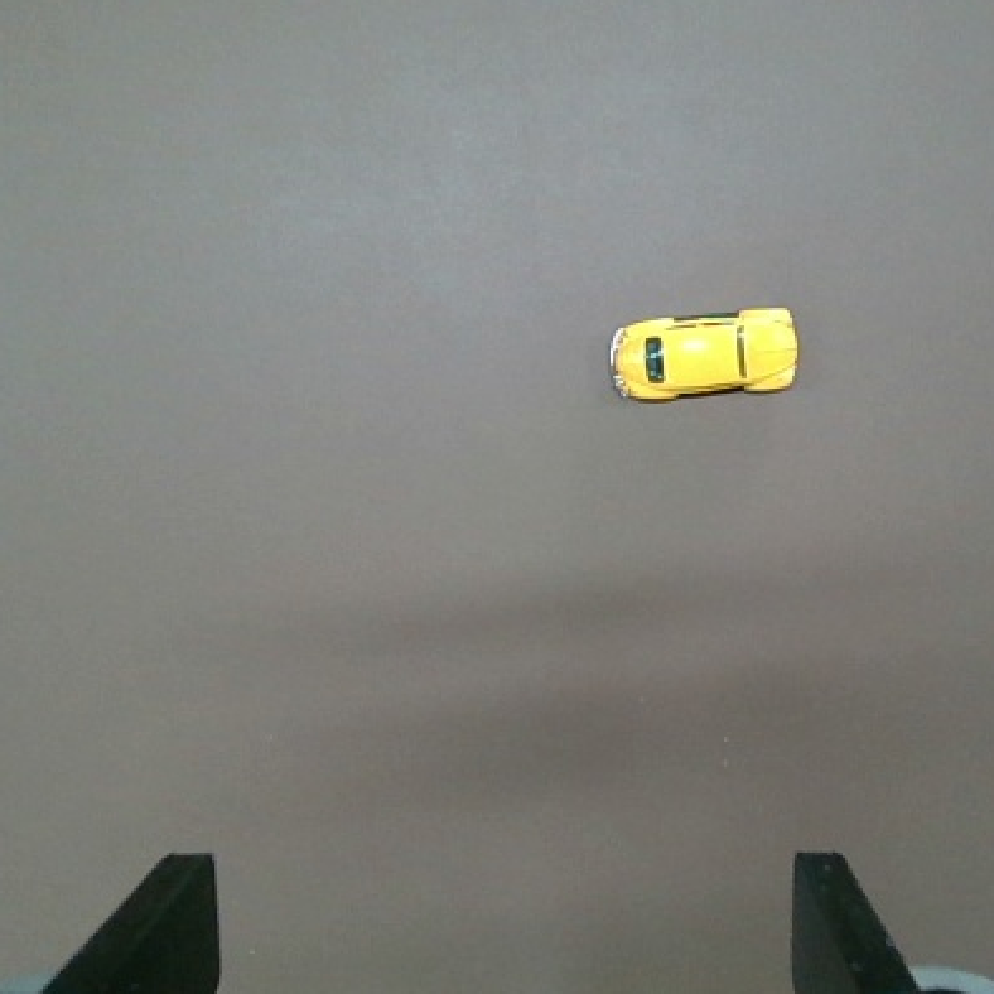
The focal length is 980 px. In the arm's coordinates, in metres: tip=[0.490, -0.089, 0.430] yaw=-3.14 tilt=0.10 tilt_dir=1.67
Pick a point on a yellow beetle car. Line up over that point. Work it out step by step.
Yellow beetle car: at (717, 351)
Going straight down, the gripper lands at: (546, 465)
Gap right in the picture ≈ 0.100 m
Gap up in the picture ≈ 0.068 m
Picture right, in the arm's axes = (cos(yaw), sin(yaw)) = (cos(-3.14), sin(-3.14)) = (-1.000, -0.002)
Picture up, in the arm's axes = (-sin(yaw), cos(yaw)) = (0.002, -1.000)
Move = gap right * picture right + gap up * picture up = 0.100 * (-1.000, -0.002) + 0.068 * (0.002, -1.000) = (-0.100, -0.068) m
New position = tip + move = (0.490, -0.089) + (-0.100, -0.068) = (0.390, -0.157) m
Length of the move = sqrt((-0.100)^2 + (-0.068)^2) = 0.121 m
Lined up before the move (within 0.02 m)? 0.121 >= 0.02, so no
